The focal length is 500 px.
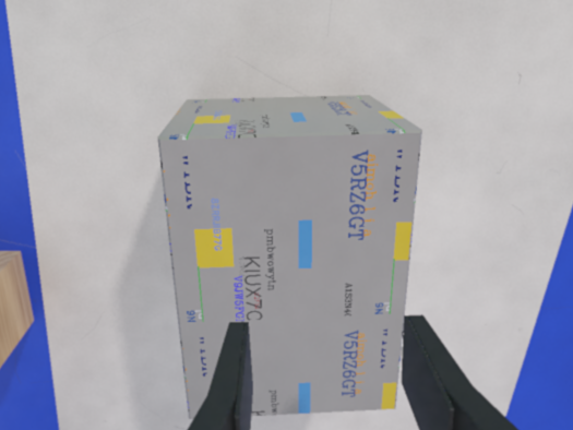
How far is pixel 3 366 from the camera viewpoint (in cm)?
26.9

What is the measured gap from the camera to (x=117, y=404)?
283 millimetres

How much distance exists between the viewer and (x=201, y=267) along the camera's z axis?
16.9 cm

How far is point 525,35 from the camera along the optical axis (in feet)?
0.732

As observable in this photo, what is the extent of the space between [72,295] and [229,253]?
0.130 meters

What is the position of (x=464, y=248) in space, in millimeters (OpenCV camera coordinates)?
(93, 17, 261)

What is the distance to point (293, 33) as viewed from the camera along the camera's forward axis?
0.216 metres

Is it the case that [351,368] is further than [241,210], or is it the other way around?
[351,368]

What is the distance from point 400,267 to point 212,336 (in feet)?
0.236

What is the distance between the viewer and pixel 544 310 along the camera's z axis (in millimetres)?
279

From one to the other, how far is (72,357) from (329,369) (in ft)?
0.518

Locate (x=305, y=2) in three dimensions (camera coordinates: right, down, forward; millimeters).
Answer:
(8, -90, 212)

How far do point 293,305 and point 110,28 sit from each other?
13.9 centimetres

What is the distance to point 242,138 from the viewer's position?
153mm

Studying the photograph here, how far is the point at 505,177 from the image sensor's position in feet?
0.811
